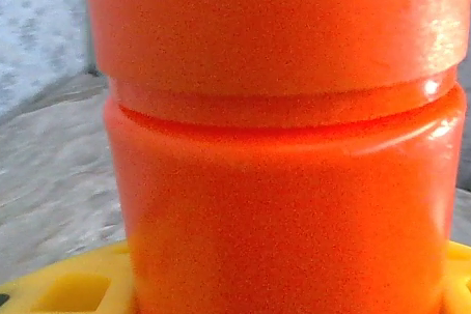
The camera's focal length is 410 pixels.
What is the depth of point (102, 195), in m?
0.50
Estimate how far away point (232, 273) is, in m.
0.05
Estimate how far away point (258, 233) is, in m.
0.05
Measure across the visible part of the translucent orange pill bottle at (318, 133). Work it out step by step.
Actual size ≈ 4.6 cm
Opposite edges: (108, 133), (461, 133)
Size in the image = 461 - 108 = 353 px
